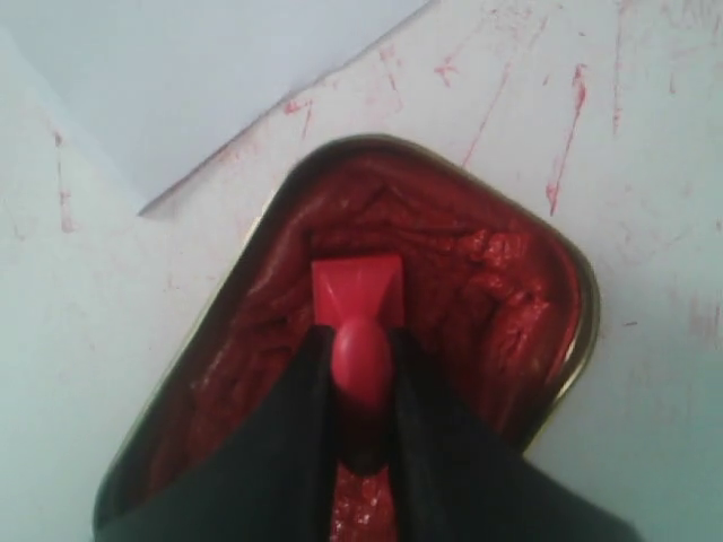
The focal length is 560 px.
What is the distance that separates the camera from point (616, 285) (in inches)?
6.86

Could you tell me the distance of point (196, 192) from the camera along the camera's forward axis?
0.177m

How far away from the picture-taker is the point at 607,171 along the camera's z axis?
6.86 inches

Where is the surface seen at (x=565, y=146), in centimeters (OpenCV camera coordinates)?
(6.4, -3.2, 17.4)

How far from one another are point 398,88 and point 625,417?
0.408 feet

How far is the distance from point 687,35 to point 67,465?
0.236m

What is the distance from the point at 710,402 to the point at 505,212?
3.52 inches

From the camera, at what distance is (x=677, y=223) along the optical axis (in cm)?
17.4

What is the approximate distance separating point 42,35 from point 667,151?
0.651ft

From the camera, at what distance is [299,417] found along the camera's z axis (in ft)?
0.274

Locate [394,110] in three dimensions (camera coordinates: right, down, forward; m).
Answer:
(0.011, -0.043, 0.175)

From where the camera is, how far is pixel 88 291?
178mm

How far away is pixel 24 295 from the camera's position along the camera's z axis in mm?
178

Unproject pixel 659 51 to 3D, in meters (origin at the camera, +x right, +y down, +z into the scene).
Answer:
(0.092, -0.061, 0.174)

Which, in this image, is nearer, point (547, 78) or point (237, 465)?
point (237, 465)

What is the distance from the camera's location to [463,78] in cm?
17.5

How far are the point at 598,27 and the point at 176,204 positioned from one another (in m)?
0.143

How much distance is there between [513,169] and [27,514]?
0.620 ft

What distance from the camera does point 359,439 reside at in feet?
0.333
